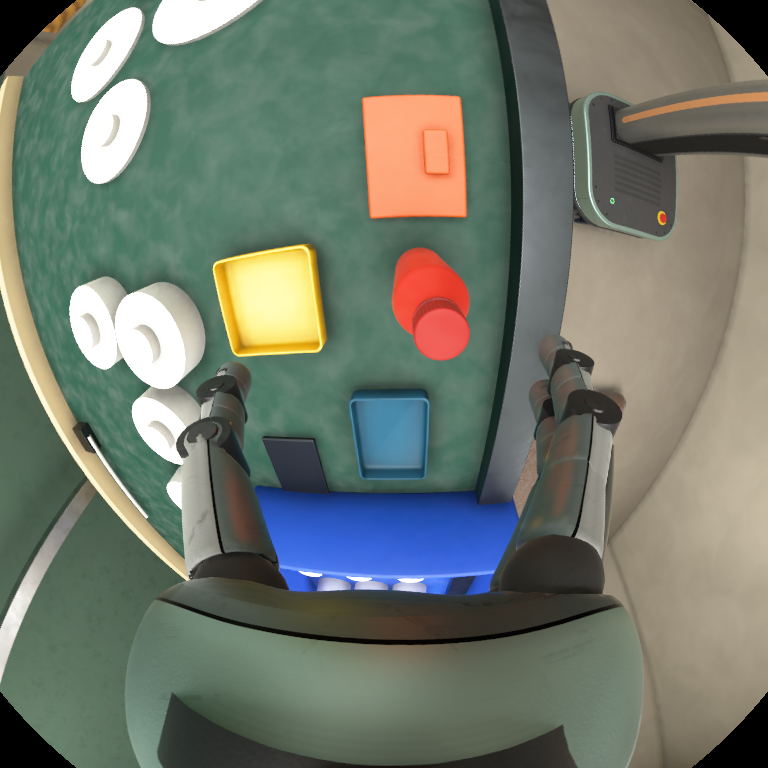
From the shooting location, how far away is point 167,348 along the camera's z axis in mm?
311

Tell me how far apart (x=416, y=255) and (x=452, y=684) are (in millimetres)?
251

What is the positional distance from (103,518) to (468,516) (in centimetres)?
135.1

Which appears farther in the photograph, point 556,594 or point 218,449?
point 218,449

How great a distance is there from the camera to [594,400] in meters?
0.068

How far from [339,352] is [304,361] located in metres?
0.049

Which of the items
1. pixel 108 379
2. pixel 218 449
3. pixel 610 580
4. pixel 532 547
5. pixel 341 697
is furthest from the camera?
pixel 610 580

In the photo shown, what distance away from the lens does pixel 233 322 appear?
0.329m

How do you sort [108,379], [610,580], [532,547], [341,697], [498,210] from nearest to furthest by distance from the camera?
[341,697] → [532,547] → [498,210] → [108,379] → [610,580]

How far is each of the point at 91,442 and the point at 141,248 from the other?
0.579 metres

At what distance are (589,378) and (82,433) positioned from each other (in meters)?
0.929

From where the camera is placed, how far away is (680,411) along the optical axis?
3.958 ft

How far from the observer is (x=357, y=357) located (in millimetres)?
362

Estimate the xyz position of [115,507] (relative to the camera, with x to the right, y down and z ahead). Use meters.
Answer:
(-0.838, 0.386, 0.597)

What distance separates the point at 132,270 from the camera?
30.3cm

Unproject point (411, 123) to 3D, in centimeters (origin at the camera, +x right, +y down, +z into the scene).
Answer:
(2.7, -25.7, 21.3)

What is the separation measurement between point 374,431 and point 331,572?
0.723ft

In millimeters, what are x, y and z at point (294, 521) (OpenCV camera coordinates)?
(-149, 228, 441)

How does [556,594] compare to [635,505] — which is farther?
[635,505]

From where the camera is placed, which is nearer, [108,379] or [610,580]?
[108,379]

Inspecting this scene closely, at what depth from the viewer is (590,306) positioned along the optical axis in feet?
3.205

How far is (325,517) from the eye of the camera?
449mm

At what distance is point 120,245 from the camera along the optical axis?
281 millimetres
